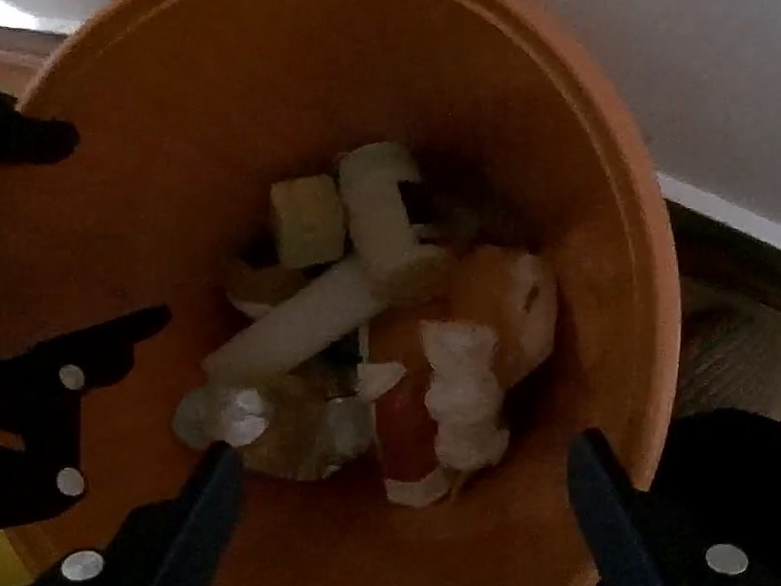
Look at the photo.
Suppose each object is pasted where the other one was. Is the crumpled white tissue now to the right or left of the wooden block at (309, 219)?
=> left
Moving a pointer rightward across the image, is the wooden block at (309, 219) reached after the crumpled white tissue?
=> no
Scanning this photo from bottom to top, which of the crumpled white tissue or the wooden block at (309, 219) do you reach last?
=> the wooden block
